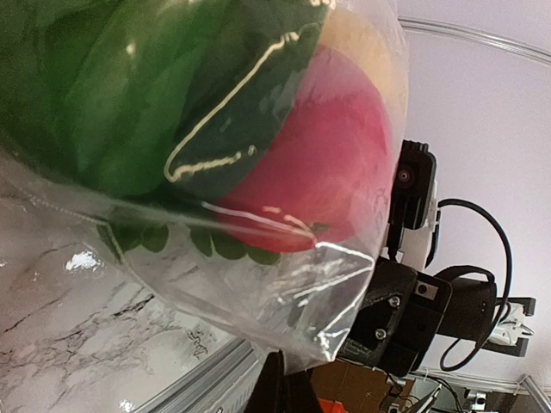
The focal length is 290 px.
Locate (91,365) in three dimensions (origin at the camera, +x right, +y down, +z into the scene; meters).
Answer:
(-0.087, 0.070, 0.101)

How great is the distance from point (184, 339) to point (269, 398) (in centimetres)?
13.0

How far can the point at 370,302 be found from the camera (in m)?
0.146

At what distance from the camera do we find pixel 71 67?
2.27 inches

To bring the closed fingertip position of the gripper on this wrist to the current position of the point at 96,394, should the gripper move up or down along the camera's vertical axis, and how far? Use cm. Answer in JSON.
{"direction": "down", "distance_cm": 3.6}

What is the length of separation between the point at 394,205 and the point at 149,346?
0.168 metres

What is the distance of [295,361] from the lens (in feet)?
0.269

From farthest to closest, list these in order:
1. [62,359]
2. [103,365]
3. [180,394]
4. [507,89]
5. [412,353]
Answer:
[507,89], [180,394], [412,353], [103,365], [62,359]

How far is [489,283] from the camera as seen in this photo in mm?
202

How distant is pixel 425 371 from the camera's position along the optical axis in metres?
0.699

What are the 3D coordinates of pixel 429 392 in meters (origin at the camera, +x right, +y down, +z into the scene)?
(0.449, 0.546, 0.686)

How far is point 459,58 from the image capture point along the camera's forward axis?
2.213 ft

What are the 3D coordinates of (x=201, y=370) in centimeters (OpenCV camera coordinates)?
(-6.2, 12.5, 20.1)

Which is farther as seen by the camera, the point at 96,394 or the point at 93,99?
the point at 96,394

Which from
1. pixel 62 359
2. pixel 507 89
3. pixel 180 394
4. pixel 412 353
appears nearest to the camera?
pixel 62 359

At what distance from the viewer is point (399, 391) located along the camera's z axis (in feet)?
2.421

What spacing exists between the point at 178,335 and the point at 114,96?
0.495ft

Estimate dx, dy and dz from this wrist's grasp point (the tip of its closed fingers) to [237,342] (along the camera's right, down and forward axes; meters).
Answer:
(-0.043, 0.073, 0.168)

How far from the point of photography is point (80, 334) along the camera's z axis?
0.095m

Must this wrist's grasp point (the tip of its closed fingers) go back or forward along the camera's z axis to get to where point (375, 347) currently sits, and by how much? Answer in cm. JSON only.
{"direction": "forward", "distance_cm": 5.6}

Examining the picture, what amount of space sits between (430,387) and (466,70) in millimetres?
953

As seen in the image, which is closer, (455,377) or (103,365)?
(103,365)

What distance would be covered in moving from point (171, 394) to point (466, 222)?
783 millimetres

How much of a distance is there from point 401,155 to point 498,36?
2.916 feet

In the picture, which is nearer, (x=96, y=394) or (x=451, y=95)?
(x=96, y=394)

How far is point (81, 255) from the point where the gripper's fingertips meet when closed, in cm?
8.7

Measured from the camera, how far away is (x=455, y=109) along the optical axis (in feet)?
2.256
